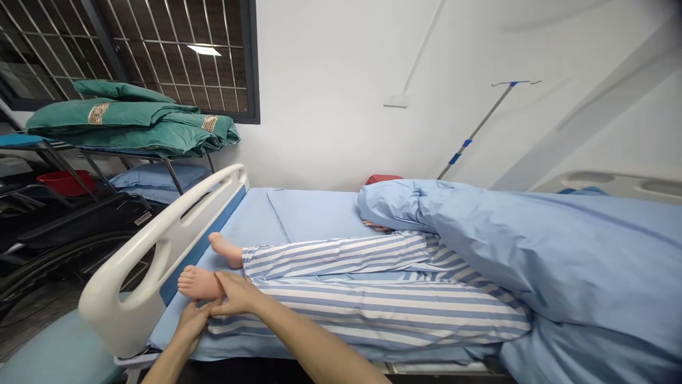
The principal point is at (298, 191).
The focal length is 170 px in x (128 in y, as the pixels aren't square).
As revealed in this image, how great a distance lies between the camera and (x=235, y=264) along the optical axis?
1.728 feet

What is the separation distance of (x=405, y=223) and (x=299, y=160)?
0.989 m

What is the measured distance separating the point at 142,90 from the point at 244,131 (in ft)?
1.975

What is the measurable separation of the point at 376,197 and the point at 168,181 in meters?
1.390

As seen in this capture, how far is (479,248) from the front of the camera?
43.2cm

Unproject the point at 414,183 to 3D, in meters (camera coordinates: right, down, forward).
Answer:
(0.505, -0.045, 0.722)

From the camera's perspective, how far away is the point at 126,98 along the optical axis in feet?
2.923

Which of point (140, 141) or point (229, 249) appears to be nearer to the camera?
point (229, 249)

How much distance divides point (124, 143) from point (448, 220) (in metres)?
1.516

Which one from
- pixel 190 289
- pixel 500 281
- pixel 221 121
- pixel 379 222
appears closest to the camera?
pixel 190 289

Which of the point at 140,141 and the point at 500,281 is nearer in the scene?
the point at 500,281

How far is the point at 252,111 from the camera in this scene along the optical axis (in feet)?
4.024

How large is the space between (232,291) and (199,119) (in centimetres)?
112.1

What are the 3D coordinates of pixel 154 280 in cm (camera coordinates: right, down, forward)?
(-34.1, 27.8, 39.0)

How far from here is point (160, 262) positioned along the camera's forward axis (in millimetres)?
414

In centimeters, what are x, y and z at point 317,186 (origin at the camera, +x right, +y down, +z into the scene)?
(17.4, -6.7, 154.4)

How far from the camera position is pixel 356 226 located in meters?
0.792

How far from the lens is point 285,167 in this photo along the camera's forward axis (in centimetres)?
144.1

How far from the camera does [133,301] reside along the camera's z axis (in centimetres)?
33.5

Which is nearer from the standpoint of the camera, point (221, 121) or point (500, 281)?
point (500, 281)

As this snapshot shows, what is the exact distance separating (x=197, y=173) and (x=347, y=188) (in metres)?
1.321

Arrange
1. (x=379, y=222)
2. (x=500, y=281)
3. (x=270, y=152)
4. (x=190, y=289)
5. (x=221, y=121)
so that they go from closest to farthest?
(x=190, y=289), (x=500, y=281), (x=379, y=222), (x=221, y=121), (x=270, y=152)

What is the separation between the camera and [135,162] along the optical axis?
1.555 metres
